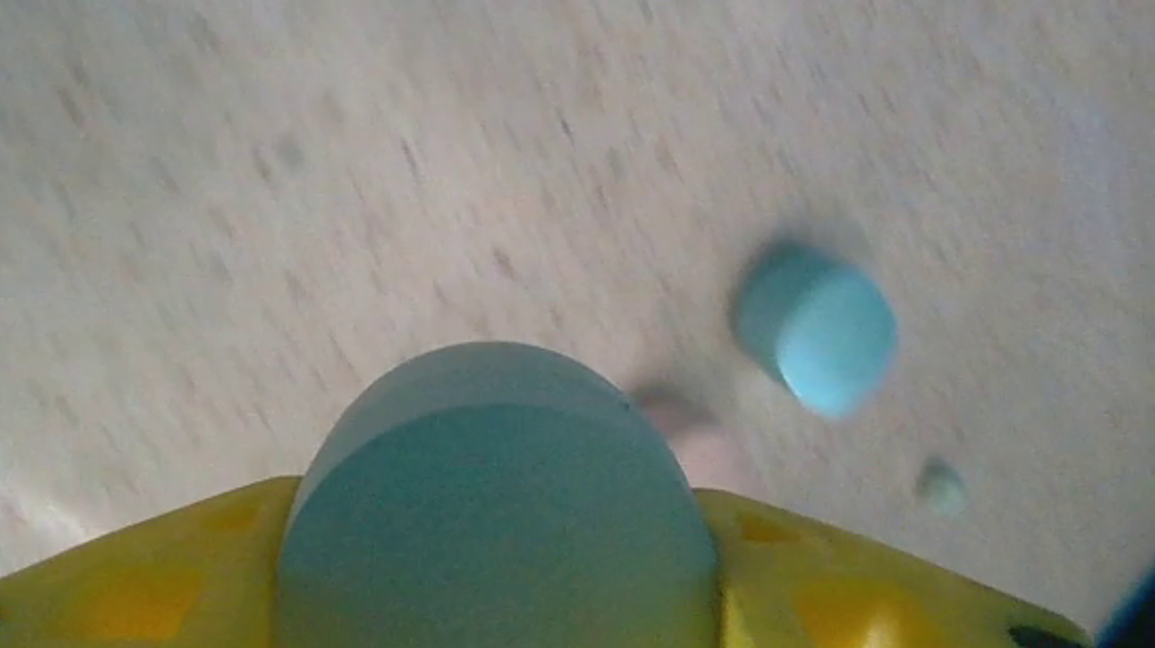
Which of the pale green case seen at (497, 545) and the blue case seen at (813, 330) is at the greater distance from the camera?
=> The blue case.
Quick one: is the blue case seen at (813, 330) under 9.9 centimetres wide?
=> Yes.
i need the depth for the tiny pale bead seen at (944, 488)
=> 36.0 centimetres.
